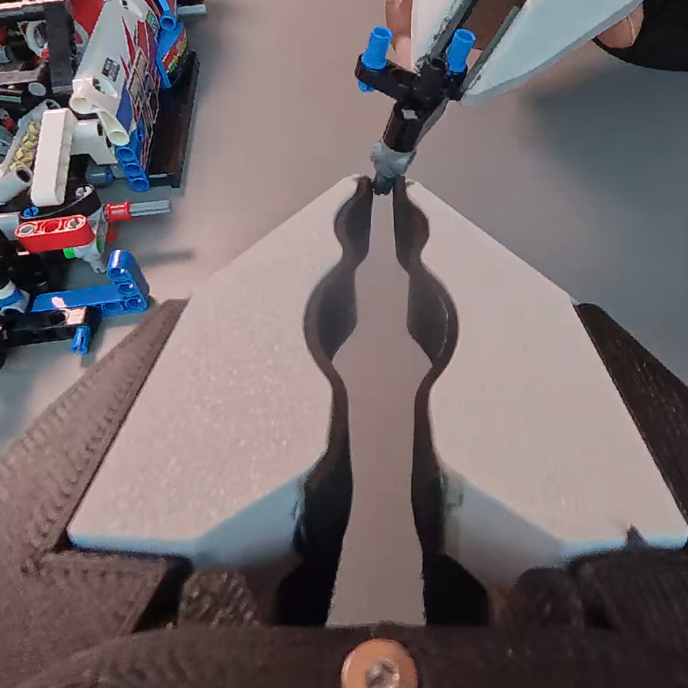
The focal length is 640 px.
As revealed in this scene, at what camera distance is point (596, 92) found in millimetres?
269

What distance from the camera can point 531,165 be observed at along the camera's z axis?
24.7 cm

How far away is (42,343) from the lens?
22.5cm

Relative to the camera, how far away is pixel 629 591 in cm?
6.3

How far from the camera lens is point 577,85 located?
0.274m

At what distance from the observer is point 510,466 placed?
74mm

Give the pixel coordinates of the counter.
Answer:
[653,308]

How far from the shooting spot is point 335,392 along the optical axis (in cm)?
8.3

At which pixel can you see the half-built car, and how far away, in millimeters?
(20, 111), 245 millimeters
